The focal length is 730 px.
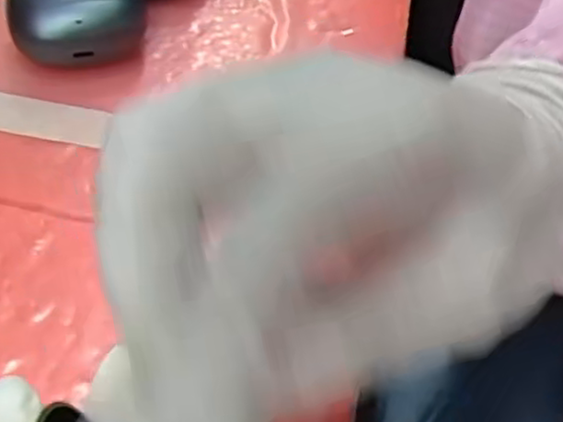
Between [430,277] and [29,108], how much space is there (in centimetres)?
20.6

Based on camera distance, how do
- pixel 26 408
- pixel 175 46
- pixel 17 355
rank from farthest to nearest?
pixel 175 46 → pixel 17 355 → pixel 26 408

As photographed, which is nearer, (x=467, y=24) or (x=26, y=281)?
(x=26, y=281)

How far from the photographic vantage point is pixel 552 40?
22.1 centimetres

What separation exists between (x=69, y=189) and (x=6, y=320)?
0.055 meters

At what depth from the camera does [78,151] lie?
11.20 inches

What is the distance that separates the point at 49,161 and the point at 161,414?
187mm

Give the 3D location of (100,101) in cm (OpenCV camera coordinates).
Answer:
(-7.6, -4.6, 30.1)

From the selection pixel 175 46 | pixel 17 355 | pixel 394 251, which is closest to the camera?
pixel 394 251

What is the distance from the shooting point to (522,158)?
0.156 m

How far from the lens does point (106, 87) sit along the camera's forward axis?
0.302m

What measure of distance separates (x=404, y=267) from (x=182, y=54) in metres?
0.206

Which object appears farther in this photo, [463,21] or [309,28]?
[309,28]

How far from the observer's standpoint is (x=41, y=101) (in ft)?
0.971

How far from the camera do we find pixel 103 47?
294 mm

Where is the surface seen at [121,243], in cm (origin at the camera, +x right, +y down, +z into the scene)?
(-2.9, 0.6, 12.9)

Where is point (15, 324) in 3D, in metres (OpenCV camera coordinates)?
(-0.090, 0.038, 0.244)

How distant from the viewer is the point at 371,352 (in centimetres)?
13.9

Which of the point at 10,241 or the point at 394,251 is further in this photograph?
the point at 10,241

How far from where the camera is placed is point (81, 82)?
0.982 ft

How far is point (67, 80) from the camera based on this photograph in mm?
299

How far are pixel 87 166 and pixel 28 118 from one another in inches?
1.44

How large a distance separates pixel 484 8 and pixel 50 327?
19.4cm
